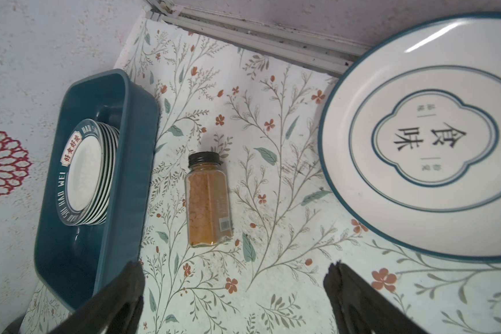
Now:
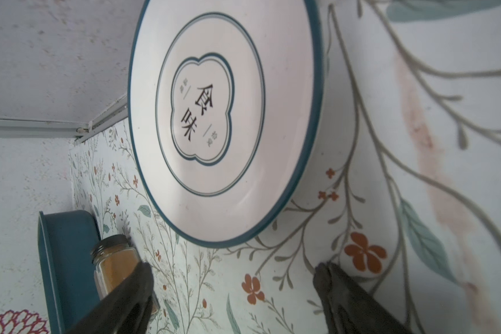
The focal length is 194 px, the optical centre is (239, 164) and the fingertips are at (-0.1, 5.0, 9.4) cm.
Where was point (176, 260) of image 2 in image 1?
[289, 215]
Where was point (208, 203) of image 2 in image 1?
[389, 206]
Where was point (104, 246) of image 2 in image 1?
[205, 159]
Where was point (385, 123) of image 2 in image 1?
out of view
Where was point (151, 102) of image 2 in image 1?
[366, 88]
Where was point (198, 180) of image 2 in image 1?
[386, 183]
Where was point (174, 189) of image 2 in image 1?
[349, 172]
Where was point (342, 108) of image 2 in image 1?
out of view
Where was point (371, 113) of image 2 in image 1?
out of view
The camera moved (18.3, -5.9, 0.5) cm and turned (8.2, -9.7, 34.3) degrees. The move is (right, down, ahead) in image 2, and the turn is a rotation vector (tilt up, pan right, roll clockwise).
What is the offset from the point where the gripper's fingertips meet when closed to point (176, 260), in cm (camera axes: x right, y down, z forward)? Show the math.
Same point in image 1: (289, 215)
Lens distortion: small
With the camera's turn undone = (289, 215) rotated by (-8.2, 9.7, -34.3) degrees = (358, 197)
Disparity in x = 358 − 176 = 182 px
Pixels from centre = 358 − 239 = 119 px
Depth = (focal length × move right − pixels from centre × move ahead) ÷ disparity = (194 × 18.3 − 119 × 0.5) ÷ 182 = (3550.2 − 59.5) ÷ 182 = 3490.7 ÷ 182 = 19.2 cm
Right of the camera ≈ -6.3 cm
Down from the camera ≈ 9.0 cm
Offset = (right, down, depth) − fingertips = (-6.3, 9.0, 19.2) − (-0.1, 5.0, 9.4) = (-6.2, 4.0, 9.8) cm
Between the fingers? no
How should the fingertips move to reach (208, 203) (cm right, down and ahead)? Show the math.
Same point in image 1: (389, 206)
Lens distortion: small
With the camera's turn undone = (389, 206) rotated by (-8.2, 9.7, -34.3) degrees = (456, 123)
Disparity in x = 456 − 208 = 248 px
Pixels from centre = 456 − 239 = 217 px
Depth = (focal length × move right − pixels from centre × move ahead) ÷ disparity = (194 × 18.3 − 217 × 0.5) ÷ 248 = (3550.2 − 108.5) ÷ 248 = 3441.7 ÷ 248 = 13.9 cm
Right of the camera ≈ -2.2 cm
Down from the camera ≈ 2.6 cm
Offset = (right, down, depth) − fingertips = (-2.2, 2.6, 13.9) − (-0.1, 5.0, 9.4) = (-2.1, -2.4, 4.5) cm
Between the fingers? no
